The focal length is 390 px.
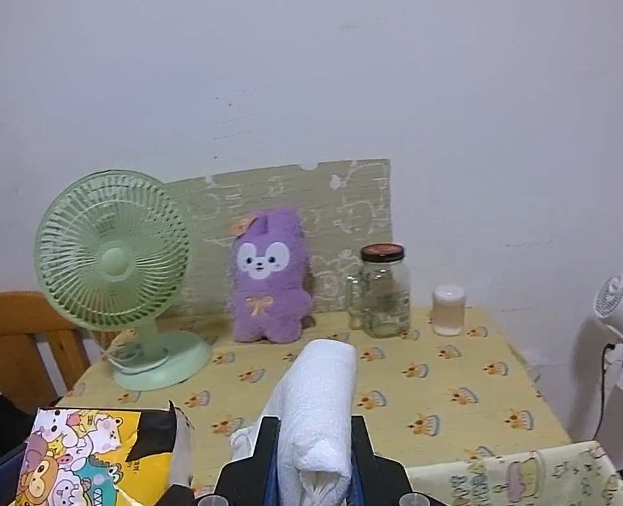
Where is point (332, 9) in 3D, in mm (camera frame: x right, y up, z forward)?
(37, 442, 605)

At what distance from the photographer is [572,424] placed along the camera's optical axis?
77.9 cm

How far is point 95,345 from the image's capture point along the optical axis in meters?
0.78

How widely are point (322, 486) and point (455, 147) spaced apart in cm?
67.6

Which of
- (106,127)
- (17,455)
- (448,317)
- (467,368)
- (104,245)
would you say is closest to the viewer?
(17,455)

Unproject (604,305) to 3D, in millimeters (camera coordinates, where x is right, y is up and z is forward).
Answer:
(534, -68, 569)

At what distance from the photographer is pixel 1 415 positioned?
65.3 cm

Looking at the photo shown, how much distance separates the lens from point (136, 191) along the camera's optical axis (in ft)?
1.48

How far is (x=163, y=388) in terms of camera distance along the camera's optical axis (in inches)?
20.77

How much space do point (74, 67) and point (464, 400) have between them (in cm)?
90.8

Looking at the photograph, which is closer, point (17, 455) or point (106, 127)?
point (17, 455)

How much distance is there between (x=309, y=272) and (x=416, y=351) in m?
0.26

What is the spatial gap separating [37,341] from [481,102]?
1.10 meters

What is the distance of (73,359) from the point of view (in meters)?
0.78

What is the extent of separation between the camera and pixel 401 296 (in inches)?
23.98

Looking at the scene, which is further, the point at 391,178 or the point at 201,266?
the point at 201,266

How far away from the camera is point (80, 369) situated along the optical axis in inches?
30.66
